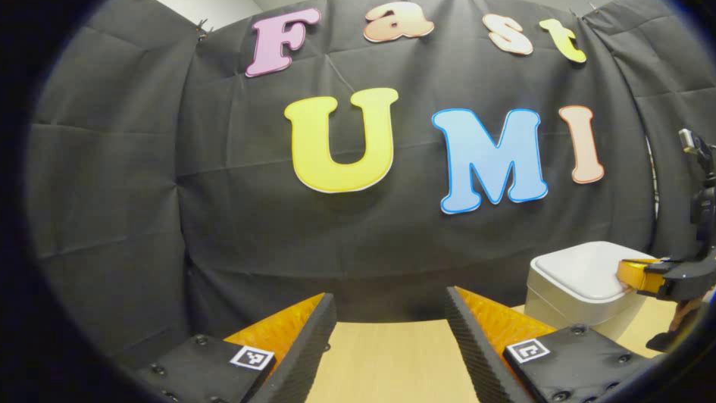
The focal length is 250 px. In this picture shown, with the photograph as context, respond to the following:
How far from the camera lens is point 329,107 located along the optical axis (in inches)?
25.54

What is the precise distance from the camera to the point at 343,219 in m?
0.674

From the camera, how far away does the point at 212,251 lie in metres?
0.749

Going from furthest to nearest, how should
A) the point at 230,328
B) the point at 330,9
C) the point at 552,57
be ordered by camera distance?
the point at 230,328, the point at 330,9, the point at 552,57

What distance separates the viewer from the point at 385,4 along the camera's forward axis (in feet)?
1.906

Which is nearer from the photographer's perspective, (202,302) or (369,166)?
(369,166)

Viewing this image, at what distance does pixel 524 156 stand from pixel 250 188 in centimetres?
84.5

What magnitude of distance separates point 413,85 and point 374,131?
19.7cm

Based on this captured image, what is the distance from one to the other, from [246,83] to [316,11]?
0.404 meters

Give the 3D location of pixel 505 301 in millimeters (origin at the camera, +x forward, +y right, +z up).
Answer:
(637, 480, -391)

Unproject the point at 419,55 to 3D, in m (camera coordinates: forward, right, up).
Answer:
(0.598, 0.179, 0.505)

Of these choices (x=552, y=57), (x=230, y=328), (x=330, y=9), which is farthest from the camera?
(x=230, y=328)

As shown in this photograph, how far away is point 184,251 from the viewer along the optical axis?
0.768 metres

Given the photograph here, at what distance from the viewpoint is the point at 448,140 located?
0.616 meters

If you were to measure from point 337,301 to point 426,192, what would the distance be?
0.468 m

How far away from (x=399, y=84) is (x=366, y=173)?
1.028 feet

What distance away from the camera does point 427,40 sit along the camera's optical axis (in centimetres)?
58.3

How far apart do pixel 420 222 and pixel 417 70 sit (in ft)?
1.677

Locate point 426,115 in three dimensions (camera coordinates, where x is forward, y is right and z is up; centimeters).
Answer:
(61.9, 18.8, 27.3)

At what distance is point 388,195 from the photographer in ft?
2.141

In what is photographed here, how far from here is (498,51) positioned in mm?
542

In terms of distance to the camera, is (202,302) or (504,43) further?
(202,302)

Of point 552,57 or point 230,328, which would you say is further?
point 230,328
